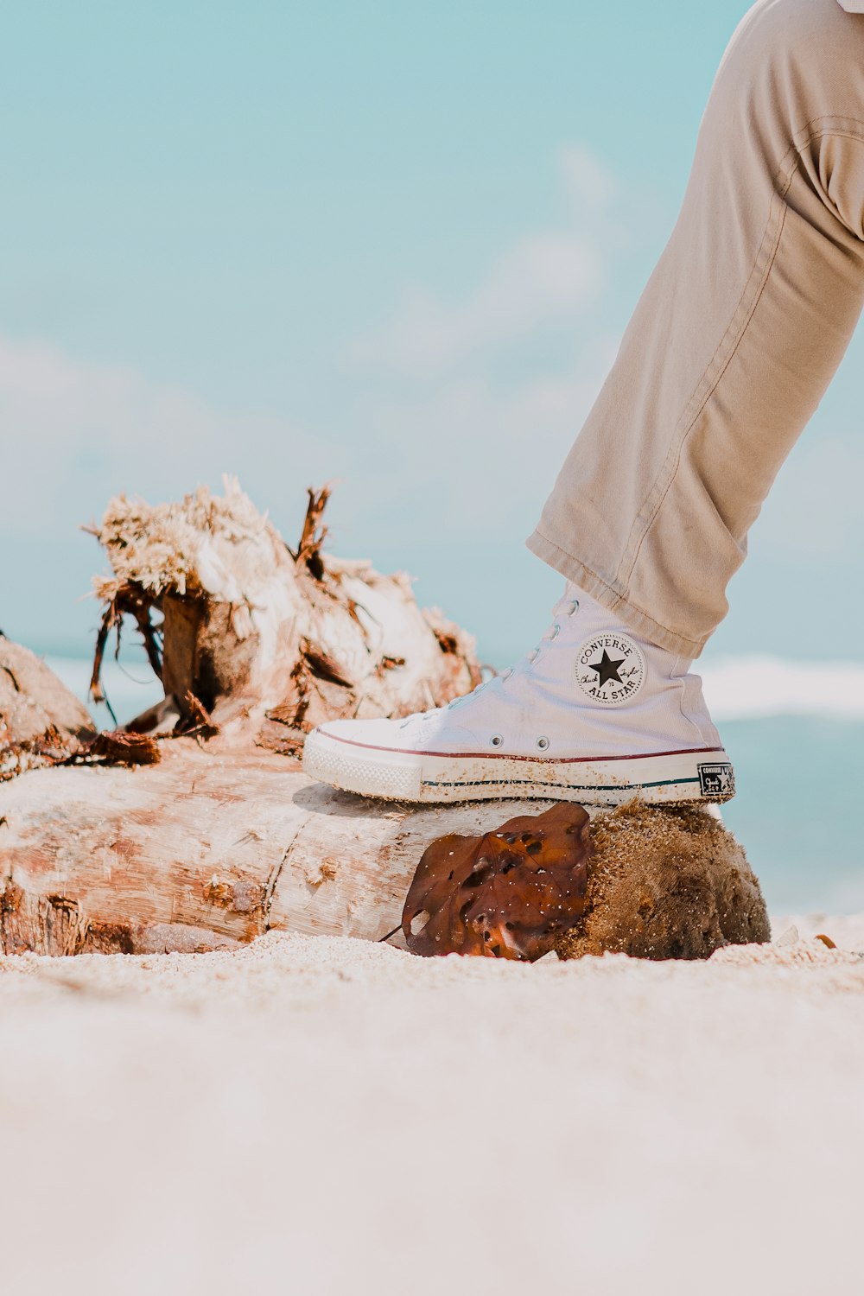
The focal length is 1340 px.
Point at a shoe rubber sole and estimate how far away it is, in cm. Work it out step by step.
Location: (517, 777)
Edge pixels: (303, 769), (731, 780)
Apparent size = sqrt((731 - 303)^2 + (780 - 769)^2) = 428 px
Real size ≈ 29.2 cm
Distance = focal length * real size / apparent size = 1340 * 29.2 / 428 = 91.4 cm
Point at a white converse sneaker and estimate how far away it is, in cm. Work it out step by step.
Location: (544, 730)
Edge pixels: (303, 761), (703, 707)
Apparent size = sqrt((703 - 303)^2 + (761 - 707)^2) = 404 px
Real size ≈ 27.2 cm
Distance = focal length * real size / apparent size = 1340 * 27.2 / 404 = 90.2 cm
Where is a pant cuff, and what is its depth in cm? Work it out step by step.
Location: (612, 598)
Edge pixels: (527, 538), (695, 657)
Apparent size = sqrt((695 - 527)^2 + (657 - 538)^2) = 206 px
Real size ≈ 13.1 cm
Distance = focal length * real size / apparent size = 1340 * 13.1 / 206 = 85.2 cm
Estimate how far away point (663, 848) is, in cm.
84.3
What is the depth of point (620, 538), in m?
0.84
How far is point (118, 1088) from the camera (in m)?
0.47
